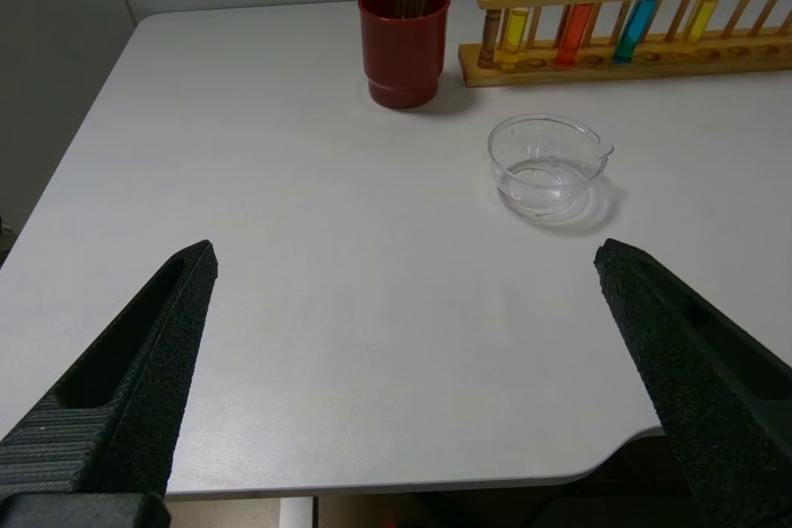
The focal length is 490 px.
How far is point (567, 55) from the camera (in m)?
0.484
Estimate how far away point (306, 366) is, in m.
0.311
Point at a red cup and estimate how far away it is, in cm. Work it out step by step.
Position in the image: (404, 42)
Opposite edges: (363, 54), (443, 54)
Span in the image = 443 - 363 = 80 px
Actual span: about 7.4 cm
Distance from the camera = focal length * actual span / span in the image = 490 * 7.4 / 80 = 45.3 cm
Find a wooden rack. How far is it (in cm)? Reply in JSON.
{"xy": [759, 48], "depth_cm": 47.1}
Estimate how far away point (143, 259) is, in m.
0.376
